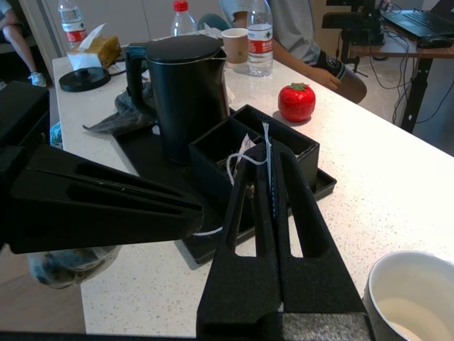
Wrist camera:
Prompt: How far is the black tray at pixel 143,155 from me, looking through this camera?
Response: 60.5 cm

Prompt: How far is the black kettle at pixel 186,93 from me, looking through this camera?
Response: 49.3 cm

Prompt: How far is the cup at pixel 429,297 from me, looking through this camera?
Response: 29.7 cm

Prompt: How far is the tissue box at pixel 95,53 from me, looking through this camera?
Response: 92.1 cm

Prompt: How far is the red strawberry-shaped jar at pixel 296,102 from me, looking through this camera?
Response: 63.4 cm

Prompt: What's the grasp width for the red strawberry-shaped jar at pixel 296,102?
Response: 7.2 cm

